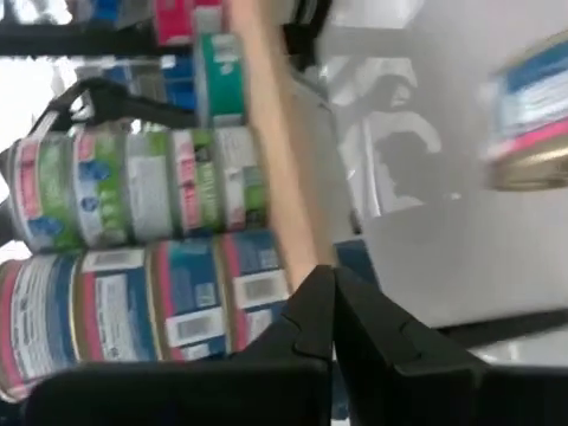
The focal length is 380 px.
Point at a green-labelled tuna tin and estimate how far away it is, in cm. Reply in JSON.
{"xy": [97, 149], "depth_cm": 24.8}
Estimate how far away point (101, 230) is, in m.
0.247
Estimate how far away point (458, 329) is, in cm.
32.6
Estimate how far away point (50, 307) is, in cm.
20.7
